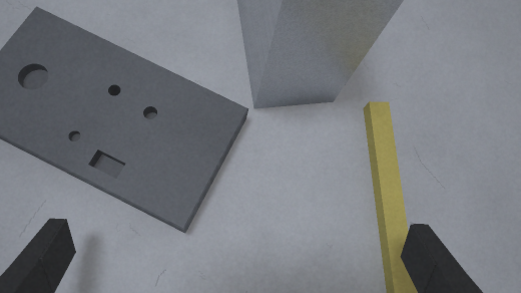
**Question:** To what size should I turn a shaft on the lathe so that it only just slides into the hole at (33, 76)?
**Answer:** Approximately 1 cm.

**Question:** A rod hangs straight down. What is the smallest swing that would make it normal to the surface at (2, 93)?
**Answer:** Approximately 0°.

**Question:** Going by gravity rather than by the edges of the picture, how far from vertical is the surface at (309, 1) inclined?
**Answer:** Approximately 0°.

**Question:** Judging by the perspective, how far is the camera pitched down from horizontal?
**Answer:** Approximately 69°.

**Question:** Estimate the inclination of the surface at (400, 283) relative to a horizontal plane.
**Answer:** Approximately 0°.

